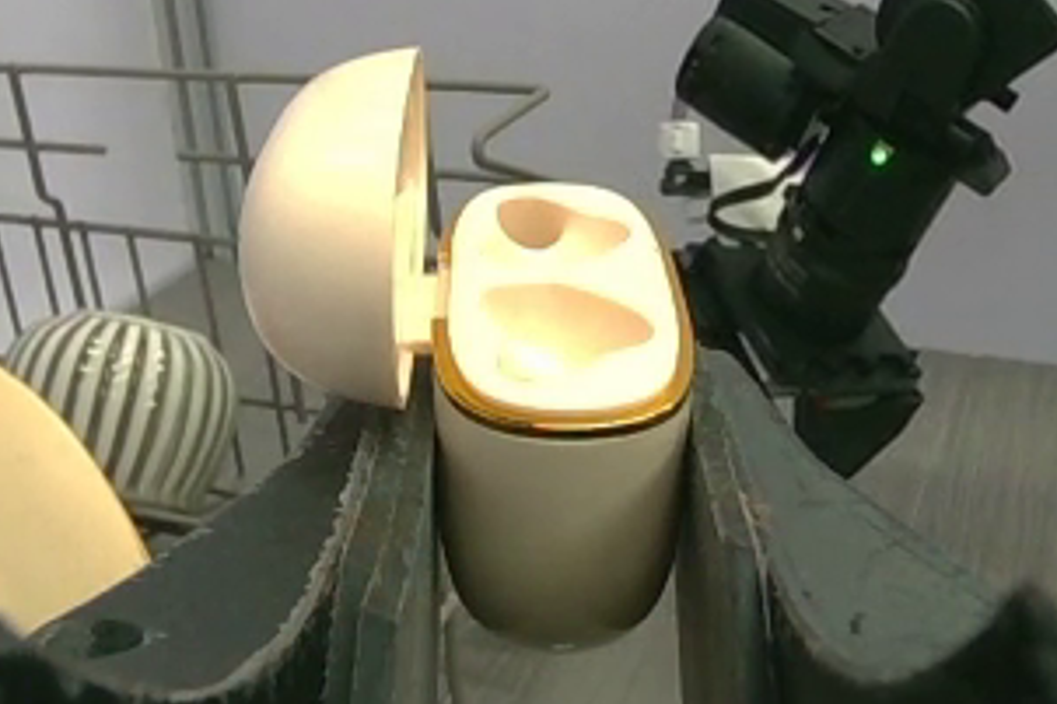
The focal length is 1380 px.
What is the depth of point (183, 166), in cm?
102.7
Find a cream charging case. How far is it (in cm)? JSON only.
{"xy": [547, 320], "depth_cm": 12.1}
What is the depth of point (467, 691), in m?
0.563
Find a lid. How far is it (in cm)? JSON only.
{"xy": [337, 288], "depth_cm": 11.2}
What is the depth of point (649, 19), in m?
0.881
